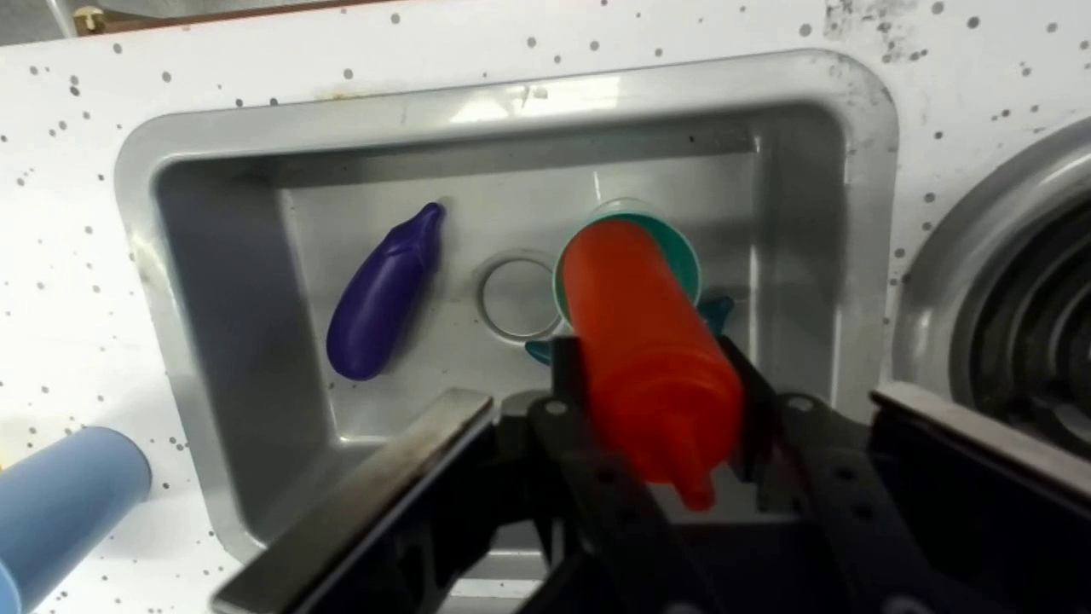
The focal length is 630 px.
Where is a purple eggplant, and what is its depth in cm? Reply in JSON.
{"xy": [383, 294], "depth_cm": 27.6}
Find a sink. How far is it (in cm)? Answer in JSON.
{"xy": [511, 105], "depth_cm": 19.1}
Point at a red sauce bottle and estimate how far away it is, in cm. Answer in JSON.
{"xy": [651, 333], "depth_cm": 14.4}
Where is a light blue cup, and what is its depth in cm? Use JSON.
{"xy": [68, 512], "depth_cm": 22.3}
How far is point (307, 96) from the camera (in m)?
0.202
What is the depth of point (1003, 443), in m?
0.114
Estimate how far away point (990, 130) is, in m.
0.177
